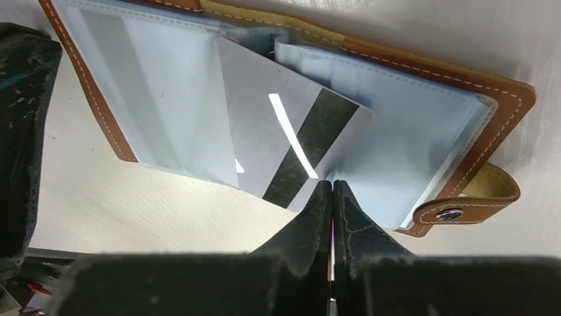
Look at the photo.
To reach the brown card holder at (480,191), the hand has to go right.
